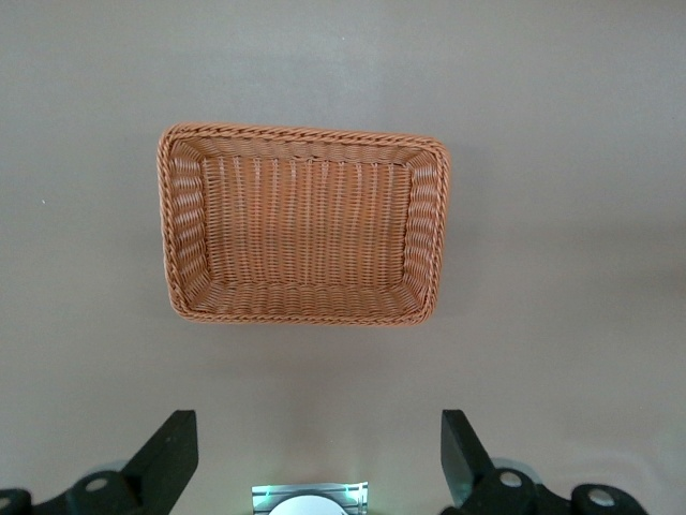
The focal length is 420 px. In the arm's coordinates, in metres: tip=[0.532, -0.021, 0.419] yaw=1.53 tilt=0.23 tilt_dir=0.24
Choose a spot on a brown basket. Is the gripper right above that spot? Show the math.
Brown basket: at (306, 225)
Where the gripper would land: (317, 213)
Offset right in the picture ≈ -0.017 m
Offset up in the picture ≈ -0.016 m
Picture right, in the arm's axes = (cos(yaw), sin(yaw)) = (cos(1.53), sin(1.53)) = (0.041, 0.999)
Picture up, in the arm's axes = (-sin(yaw), cos(yaw)) = (-0.999, 0.041)
Move = offset right × picture right + offset up × picture up = -0.017 × (0.041, 0.999) + (-0.016) × (-0.999, 0.041) = (0.015, -0.018) m
Target = tip + move = (0.532, -0.021) + (0.015, -0.018) = (0.547, -0.039) m
Distance to move = √(0.015² + (-0.018)²) = 0.023 m
Lined up (within 0.02 m)? 0.023 ≥ 0.02, so no
